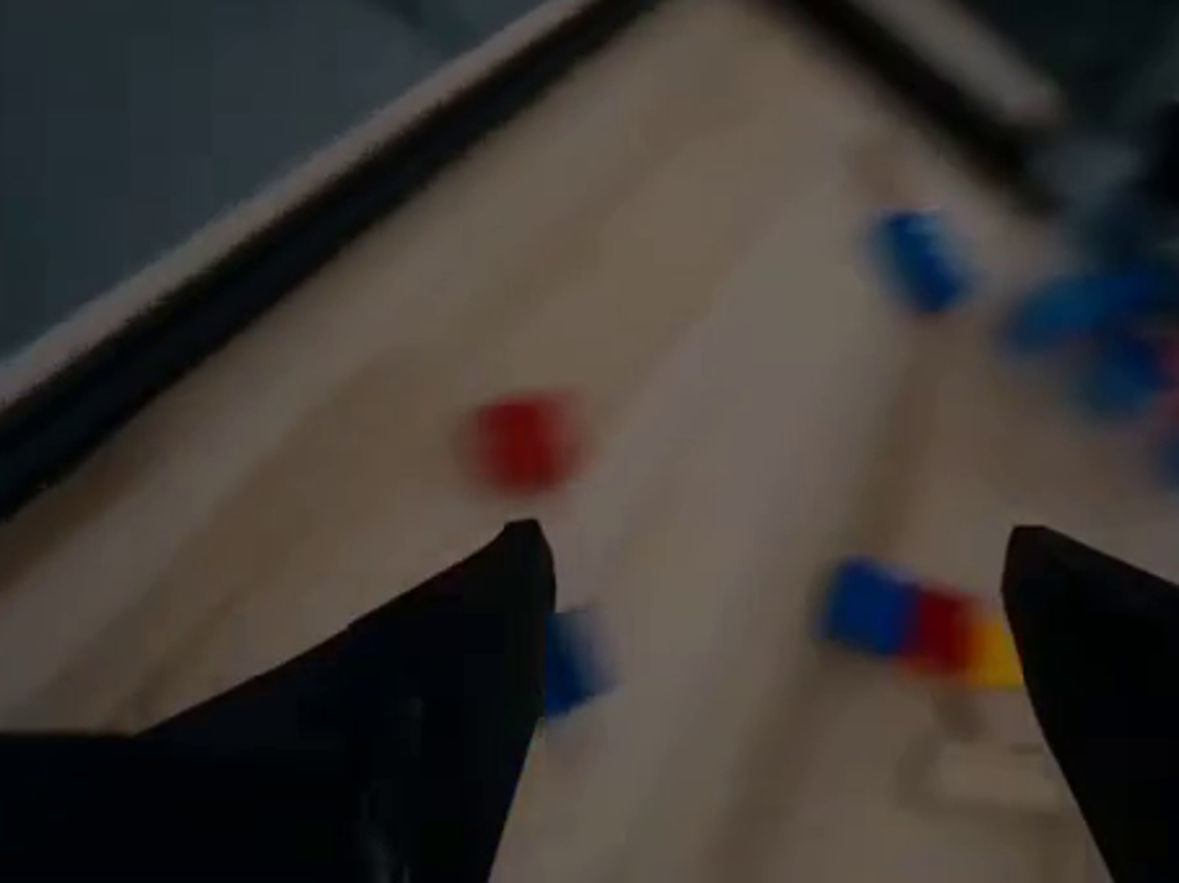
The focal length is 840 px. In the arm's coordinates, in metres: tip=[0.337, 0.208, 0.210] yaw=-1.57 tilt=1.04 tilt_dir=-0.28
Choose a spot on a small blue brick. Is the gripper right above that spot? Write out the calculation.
Small blue brick: at (575, 684)
Where the gripper would land: (470, 835)
Error right in the image ≈ 0.024 m
Error up in the image ≈ 0.046 m
Image right, in the arm's axes = (cos(yaw), sin(yaw)) = (cos(-1.57), sin(-1.57)) = (0.001, -1.000)
Image up, in the arm's axes = (-sin(yaw), cos(yaw)) = (1.000, 0.001)
Move = error right × image right + error up × image up = 0.024 × (0.001, -1.000) + 0.046 × (1.000, 0.001) = (0.046, -0.024) m
Target = tip + move = (0.337, 0.208) + (0.046, -0.024) = (0.383, 0.184) m
Length of the move = √(0.046² + (-0.024)²) = 0.052 m
Lined up (within 0.02 m)? 0.052 ≥ 0.02, so no
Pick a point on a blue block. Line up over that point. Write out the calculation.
Blue block: at (871, 598)
Where the gripper would land: (470, 835)
Error right in the image ≈ 0.148 m
Error up in the image ≈ 0.099 m
Image right, in the arm's axes = (cos(yaw), sin(yaw)) = (cos(-1.57), sin(-1.57)) = (0.001, -1.000)
Image up, in the arm's axes = (-sin(yaw), cos(yaw)) = (1.000, 0.001)
Move = error right × image right + error up × image up = 0.148 × (0.001, -1.000) + 0.099 × (1.000, 0.001) = (0.099, -0.148) m
Target = tip + move = (0.337, 0.208) + (0.099, -0.148) = (0.436, 0.060) m
Length of the move = √(0.099² + (-0.148)²) = 0.178 m
Lined up before the move (within 0.02 m)? 0.178 ≥ 0.02, so no
